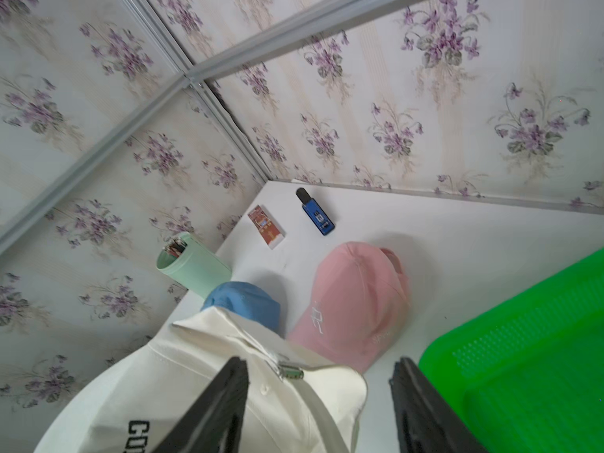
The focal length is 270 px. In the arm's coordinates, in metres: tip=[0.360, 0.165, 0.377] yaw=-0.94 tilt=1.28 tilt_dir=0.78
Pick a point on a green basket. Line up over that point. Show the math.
Green basket: at (562, 376)
Where the gripper would land: below the image
Gap right in the image ~ 0.161 m
Gap up in the image ~ 0.073 m
Image right, in the arm's axes = (cos(yaw), sin(yaw)) = (cos(-0.94), sin(-0.94)) = (0.590, -0.808)
Image up, in the arm's axes = (-sin(yaw), cos(yaw)) = (0.808, 0.590)
Move = gap right * image right + gap up * image up = 0.161 * (0.590, -0.808) + 0.073 * (0.808, 0.590) = (0.154, -0.087) m
Target = tip + move = (0.360, 0.165) + (0.154, -0.087) = (0.514, 0.078) m
Distance to move = sqrt(0.154**2 + (-0.087)**2) = 0.177 m
Lined up before moving (within 0.02 m)? 0.177 >= 0.02, so no
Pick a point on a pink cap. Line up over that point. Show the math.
Pink cap: at (349, 324)
Where the gripper would land: below the image
Gap right in the image ~ -0.087 m
Gap up in the image ~ 0.157 m
Image right, in the arm's axes = (cos(yaw), sin(yaw)) = (cos(-0.94), sin(-0.94)) = (0.590, -0.808)
Image up, in the arm's axes = (-sin(yaw), cos(yaw)) = (0.808, 0.590)
Move = gap right * image right + gap up * image up = -0.087 * (0.590, -0.808) + 0.157 * (0.808, 0.590) = (0.076, 0.163) m
Target = tip + move = (0.360, 0.165) + (0.076, 0.163) = (0.436, 0.328) m
Distance to move = sqrt(0.076**2 + 0.163**2) = 0.180 m
Lined up before moving (within 0.02 m)? 0.180 >= 0.02, so no
